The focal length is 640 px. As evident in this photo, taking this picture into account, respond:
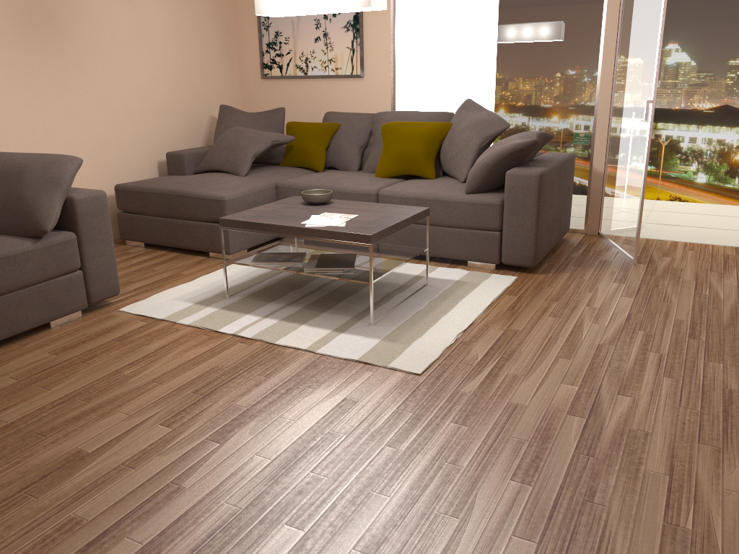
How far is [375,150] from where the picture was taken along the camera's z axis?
5882mm

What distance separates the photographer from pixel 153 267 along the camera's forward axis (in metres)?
5.06

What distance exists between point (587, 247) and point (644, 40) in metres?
1.66

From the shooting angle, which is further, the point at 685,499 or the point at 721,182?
the point at 721,182

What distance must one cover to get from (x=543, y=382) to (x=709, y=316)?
4.85ft

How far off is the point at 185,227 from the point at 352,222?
198cm

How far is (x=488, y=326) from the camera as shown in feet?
12.4

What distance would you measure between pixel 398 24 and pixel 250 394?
14.6 feet

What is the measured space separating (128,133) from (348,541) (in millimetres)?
4935

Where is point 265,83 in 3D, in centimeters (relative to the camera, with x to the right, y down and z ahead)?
(-115, -213, 703)

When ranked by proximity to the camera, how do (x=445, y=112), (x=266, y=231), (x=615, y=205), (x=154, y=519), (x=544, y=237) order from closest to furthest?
(x=154, y=519) < (x=266, y=231) < (x=544, y=237) < (x=615, y=205) < (x=445, y=112)

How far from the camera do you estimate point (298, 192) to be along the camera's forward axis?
17.9 ft

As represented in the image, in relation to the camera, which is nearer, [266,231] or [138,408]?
[138,408]

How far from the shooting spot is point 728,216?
6451 millimetres

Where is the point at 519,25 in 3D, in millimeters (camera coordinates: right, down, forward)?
(1333, -2229, 5672)

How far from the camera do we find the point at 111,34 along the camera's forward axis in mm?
5618

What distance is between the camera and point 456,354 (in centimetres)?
340

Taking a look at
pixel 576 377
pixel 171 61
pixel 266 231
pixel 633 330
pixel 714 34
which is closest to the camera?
pixel 576 377

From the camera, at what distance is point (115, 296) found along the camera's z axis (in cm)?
440

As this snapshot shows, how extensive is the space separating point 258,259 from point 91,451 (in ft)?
6.06

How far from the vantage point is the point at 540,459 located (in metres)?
2.47

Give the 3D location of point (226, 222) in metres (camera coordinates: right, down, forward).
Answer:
(-0.92, -0.35, 4.10)

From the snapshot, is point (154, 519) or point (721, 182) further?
point (721, 182)
